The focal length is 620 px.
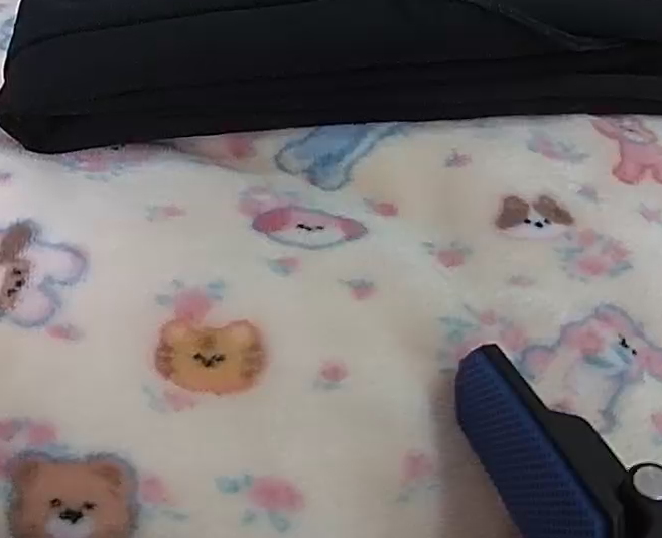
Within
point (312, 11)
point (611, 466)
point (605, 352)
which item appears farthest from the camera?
point (312, 11)

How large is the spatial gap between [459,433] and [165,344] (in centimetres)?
6.1

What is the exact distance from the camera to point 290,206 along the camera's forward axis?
15.9 cm

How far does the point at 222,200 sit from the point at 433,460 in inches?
3.38

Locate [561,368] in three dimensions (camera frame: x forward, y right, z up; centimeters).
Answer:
(12.2, 4.8, -2.1)

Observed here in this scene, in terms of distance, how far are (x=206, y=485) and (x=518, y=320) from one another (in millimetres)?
74

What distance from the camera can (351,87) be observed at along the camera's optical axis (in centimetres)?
17.7

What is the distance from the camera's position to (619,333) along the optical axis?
13.1cm

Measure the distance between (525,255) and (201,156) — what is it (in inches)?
3.78

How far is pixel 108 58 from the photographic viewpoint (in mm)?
158

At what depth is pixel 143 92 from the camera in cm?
16.1

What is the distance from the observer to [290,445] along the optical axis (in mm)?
108

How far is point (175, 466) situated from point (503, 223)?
4.04 inches

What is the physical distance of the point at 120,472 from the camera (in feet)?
0.32

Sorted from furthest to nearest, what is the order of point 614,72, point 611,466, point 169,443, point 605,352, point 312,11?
point 614,72
point 312,11
point 605,352
point 169,443
point 611,466

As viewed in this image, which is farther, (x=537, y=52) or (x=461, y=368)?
(x=537, y=52)

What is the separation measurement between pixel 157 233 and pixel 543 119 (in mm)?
130

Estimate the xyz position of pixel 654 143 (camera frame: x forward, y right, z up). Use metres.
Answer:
(0.192, 0.115, 0.038)

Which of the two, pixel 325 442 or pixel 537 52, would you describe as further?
pixel 537 52

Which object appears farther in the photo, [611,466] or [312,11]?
[312,11]

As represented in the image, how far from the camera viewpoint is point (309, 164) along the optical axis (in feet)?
0.59

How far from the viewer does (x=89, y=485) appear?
0.10 meters

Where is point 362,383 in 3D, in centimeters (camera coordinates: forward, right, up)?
(11.9, 0.6, -2.2)
